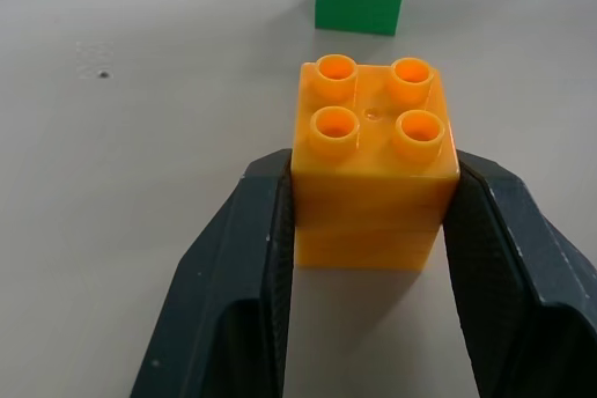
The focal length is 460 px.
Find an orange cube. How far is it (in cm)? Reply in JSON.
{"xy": [369, 159], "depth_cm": 8.5}
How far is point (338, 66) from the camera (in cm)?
9.9
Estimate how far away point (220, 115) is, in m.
0.139
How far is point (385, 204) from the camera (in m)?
0.090
